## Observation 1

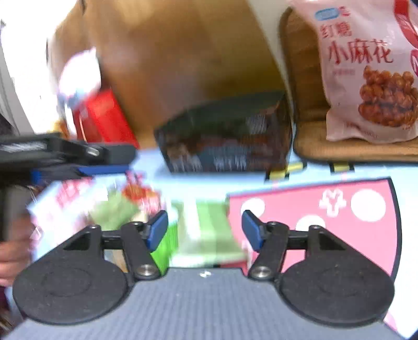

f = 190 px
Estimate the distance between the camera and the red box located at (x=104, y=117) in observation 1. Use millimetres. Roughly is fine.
446 millimeters
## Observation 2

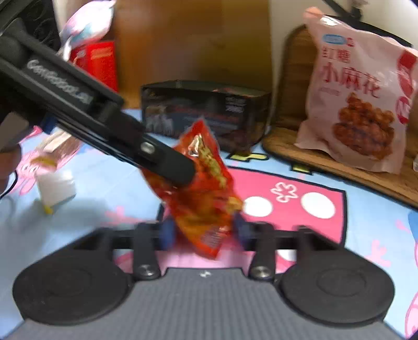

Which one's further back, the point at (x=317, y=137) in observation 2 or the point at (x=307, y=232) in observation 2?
the point at (x=317, y=137) in observation 2
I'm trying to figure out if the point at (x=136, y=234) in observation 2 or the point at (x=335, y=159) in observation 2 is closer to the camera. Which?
the point at (x=136, y=234) in observation 2
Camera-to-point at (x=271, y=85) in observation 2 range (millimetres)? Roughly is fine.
345 millimeters
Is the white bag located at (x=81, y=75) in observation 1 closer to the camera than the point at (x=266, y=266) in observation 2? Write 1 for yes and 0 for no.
0
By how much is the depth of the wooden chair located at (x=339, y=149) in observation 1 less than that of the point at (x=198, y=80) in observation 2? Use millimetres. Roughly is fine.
182 millimeters
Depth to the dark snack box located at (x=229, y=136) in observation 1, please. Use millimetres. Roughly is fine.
250 millimeters
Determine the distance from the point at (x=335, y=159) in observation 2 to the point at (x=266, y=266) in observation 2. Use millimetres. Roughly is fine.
269 millimeters
